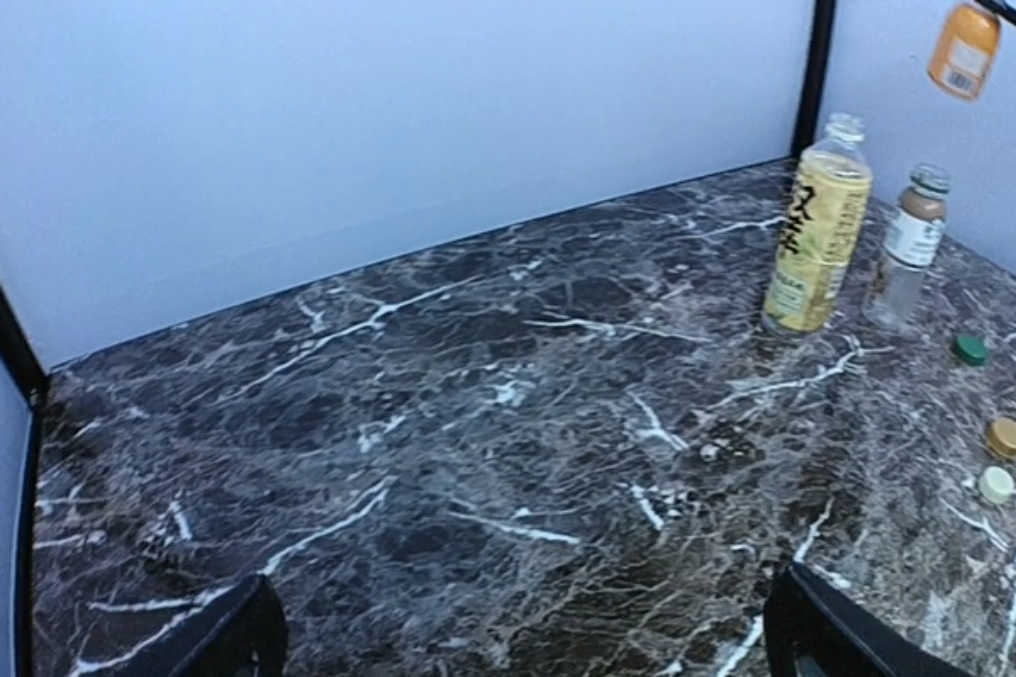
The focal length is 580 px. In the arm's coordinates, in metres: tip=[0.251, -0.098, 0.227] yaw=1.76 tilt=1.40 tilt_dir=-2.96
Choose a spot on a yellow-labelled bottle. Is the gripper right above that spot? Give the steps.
Yellow-labelled bottle: pixel (835, 179)
Spot straight below the gripper: below the image
Gap right in the image: about 0.251 m
Gap up in the image: about 0.345 m
Image right, in the arm's axes = (cos(yaw), sin(yaw)) = (cos(1.76), sin(1.76)) = (-0.188, 0.982)
Image up, in the arm's axes = (-sin(yaw), cos(yaw)) = (-0.982, -0.188)
Move = gap right * image right + gap up * image up = 0.251 * (-0.188, 0.982) + 0.345 * (-0.982, -0.188) = (-0.386, 0.182) m
New position = tip + move = (0.251, -0.098) + (-0.386, 0.182) = (-0.135, 0.084) m
Length of the move = sqrt((-0.386)^2 + 0.182^2) = 0.427 m
Lined up (within 0.02 m)? 0.427 >= 0.02, so no
